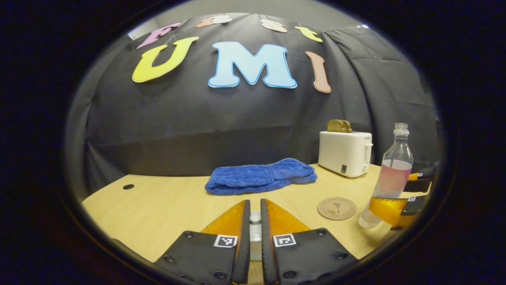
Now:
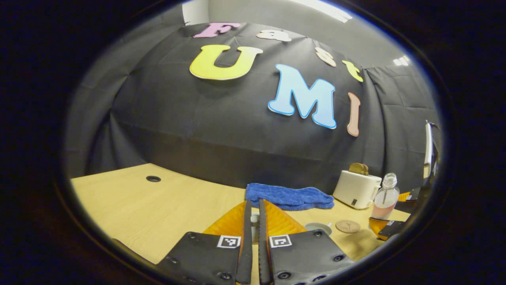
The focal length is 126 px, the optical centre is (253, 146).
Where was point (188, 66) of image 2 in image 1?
[131, 76]
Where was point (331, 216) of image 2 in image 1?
[313, 193]
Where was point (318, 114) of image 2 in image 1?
[271, 77]
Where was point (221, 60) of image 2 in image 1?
[158, 59]
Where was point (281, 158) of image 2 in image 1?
[239, 133]
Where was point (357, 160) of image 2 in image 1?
[337, 118]
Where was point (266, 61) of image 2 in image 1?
[204, 45]
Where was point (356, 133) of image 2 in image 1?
[328, 90]
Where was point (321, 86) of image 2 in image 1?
[269, 50]
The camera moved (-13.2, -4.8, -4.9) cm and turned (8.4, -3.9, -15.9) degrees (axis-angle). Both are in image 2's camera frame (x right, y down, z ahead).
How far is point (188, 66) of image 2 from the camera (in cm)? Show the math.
In image 1: (131, 76)
Lens distortion: too large to triangulate
Depth by eye ≈ 43.0 cm
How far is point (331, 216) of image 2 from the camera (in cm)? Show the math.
In image 1: (313, 193)
Lens distortion: too large to triangulate
Depth by eye ≈ 30.4 cm
